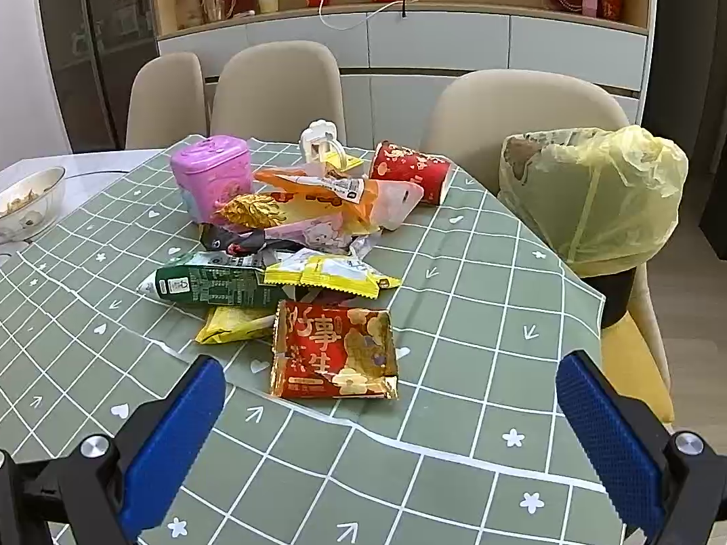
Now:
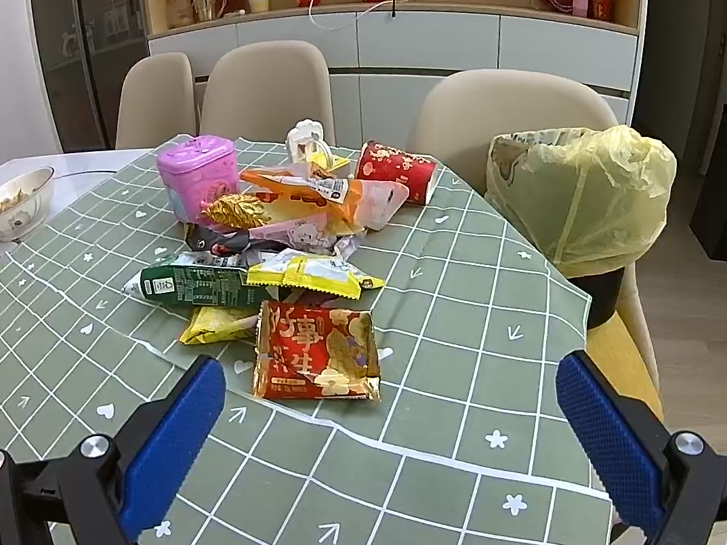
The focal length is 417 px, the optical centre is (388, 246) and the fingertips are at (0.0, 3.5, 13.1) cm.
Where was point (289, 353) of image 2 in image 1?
[306, 352]
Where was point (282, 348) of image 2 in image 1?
[300, 347]
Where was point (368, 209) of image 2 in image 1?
[383, 208]
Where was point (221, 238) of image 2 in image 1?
[236, 238]
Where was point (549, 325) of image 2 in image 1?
[564, 324]
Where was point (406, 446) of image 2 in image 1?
[424, 445]
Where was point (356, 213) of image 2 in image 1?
[371, 213]
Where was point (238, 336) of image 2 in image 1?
[254, 336]
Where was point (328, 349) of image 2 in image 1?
[346, 348]
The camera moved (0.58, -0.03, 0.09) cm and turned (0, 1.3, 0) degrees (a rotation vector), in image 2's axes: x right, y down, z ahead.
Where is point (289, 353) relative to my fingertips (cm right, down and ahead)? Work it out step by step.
Same point in image 1: (306, 352)
Lens distortion: small
With the camera's turn undone = (306, 352) rotated by (0, -1.3, 0) degrees = (296, 353)
Parallax in x = 296 − 289 = 7 px, too small to triangulate
Depth by eye ≈ 27.6 cm
Right of the camera ≈ -6.9 cm
Down from the camera ≈ 7.4 cm
From the fingertips = (right, down, depth) − fingertips = (-6.9, 7.4, 27.6) − (0.0, 3.5, 13.1) = (-6.9, 3.9, 14.5) cm
Would the fingertips close on that exact spot? no
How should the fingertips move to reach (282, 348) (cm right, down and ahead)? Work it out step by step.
Same point in image 1: (300, 347)
Lens distortion: small
With the camera's turn undone = (300, 347) rotated by (0, -1.3, 0) degrees = (290, 348)
Parallax in x = 290 − 282 = 8 px, too small to triangulate
Depth by eye ≈ 27.8 cm
Right of the camera ≈ -7.4 cm
Down from the camera ≈ 7.1 cm
From the fingertips = (right, down, depth) − fingertips = (-7.4, 7.1, 27.8) − (0.0, 3.5, 13.1) = (-7.4, 3.6, 14.7) cm
Would the fingertips close on that exact spot? no
